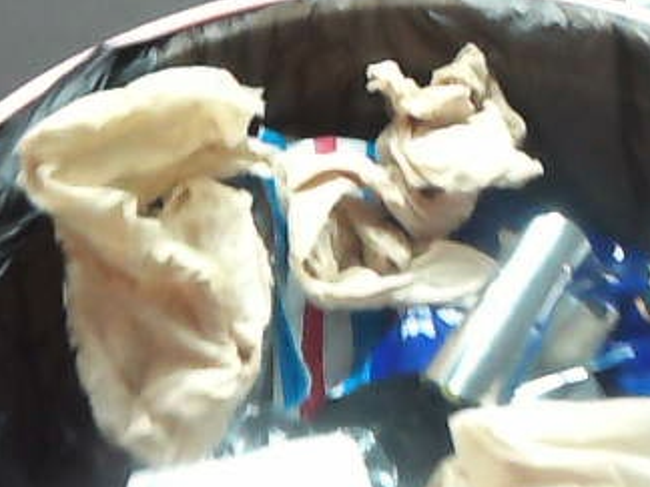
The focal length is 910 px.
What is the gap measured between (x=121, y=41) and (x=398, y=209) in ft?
0.276

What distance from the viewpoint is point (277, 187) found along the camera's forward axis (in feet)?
0.777

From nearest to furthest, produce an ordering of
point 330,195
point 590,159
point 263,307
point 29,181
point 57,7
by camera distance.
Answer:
point 29,181
point 263,307
point 330,195
point 590,159
point 57,7

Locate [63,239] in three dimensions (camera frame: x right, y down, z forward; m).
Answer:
(-0.056, -0.001, 0.201)

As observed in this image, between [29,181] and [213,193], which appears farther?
[213,193]

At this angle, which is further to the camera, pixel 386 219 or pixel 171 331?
pixel 386 219

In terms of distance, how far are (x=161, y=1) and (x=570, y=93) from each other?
304 millimetres

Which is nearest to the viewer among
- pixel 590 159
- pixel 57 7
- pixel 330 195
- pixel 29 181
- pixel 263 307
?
pixel 29 181

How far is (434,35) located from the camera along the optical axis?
0.828ft

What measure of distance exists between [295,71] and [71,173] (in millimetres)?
86

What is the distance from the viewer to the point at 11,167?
0.208 meters

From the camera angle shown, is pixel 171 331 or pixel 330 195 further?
pixel 330 195

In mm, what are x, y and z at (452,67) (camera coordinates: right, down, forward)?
(36, -50, 252)

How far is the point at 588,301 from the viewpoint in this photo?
0.647ft

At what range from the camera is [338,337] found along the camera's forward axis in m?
0.223

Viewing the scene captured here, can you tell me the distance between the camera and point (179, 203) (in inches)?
8.59

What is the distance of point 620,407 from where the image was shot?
0.530 feet

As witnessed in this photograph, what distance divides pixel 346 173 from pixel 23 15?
0.987 ft

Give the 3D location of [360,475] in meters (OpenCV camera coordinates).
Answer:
(0.007, 0.048, 0.192)

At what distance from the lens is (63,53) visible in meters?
0.498

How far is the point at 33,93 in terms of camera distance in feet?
0.730

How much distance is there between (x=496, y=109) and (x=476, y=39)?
21 mm

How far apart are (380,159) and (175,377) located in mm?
82
